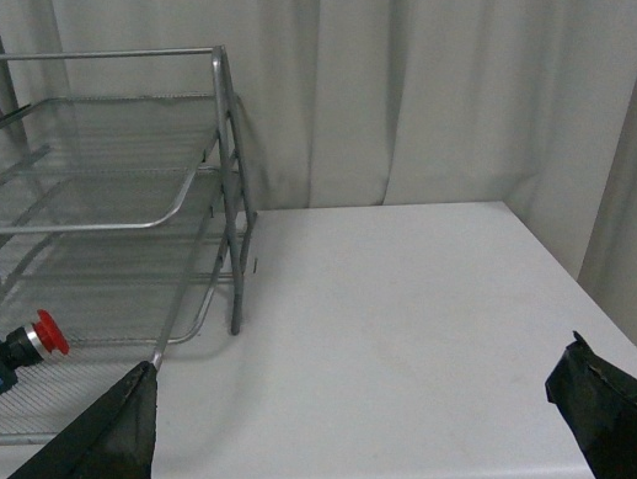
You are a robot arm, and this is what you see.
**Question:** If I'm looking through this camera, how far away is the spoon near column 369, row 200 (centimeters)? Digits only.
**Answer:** no spoon visible

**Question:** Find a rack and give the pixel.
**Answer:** column 228, row 187

